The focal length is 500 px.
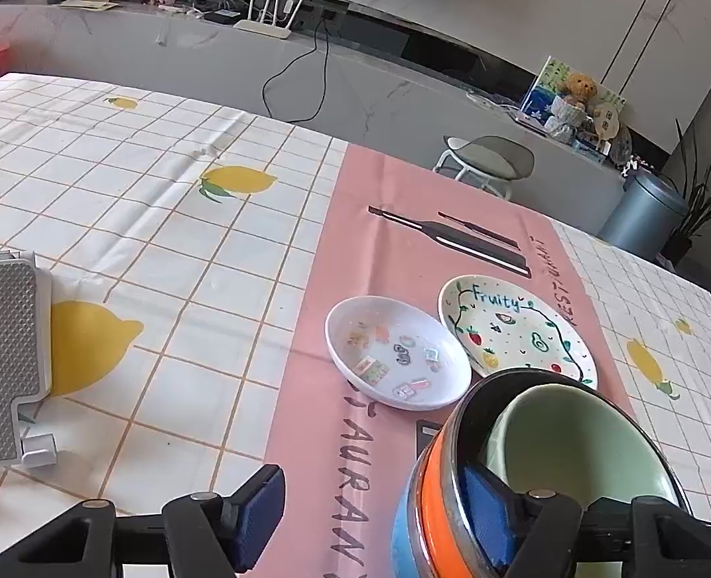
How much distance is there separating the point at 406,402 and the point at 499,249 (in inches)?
10.84

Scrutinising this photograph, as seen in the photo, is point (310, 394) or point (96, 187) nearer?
point (310, 394)

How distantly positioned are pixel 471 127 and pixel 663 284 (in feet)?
3.83

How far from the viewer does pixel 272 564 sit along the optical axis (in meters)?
0.19

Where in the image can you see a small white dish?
(396, 361)

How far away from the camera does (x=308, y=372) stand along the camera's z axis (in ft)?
0.94

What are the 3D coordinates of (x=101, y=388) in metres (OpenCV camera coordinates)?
(-0.132, 0.047, 0.228)

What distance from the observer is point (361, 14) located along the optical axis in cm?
169.9

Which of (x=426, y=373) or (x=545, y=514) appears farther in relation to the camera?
(x=426, y=373)

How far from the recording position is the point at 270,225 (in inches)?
15.56

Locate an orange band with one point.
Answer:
(438, 529)

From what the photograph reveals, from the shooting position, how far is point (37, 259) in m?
0.28

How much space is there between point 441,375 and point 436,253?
0.540 ft

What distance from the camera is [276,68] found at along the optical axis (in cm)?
158.8

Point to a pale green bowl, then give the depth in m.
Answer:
(581, 443), 0.182 m

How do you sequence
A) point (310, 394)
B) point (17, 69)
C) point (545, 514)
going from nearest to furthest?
point (545, 514) < point (310, 394) < point (17, 69)

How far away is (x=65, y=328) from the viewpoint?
0.809 feet

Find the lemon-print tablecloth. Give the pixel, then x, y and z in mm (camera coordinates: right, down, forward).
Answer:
[157,231], at (-145, -46, 344)

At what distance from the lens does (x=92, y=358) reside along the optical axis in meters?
0.24

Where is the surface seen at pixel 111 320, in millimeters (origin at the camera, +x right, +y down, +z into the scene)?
(-143, 15, 265)

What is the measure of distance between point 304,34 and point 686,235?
1.78 metres
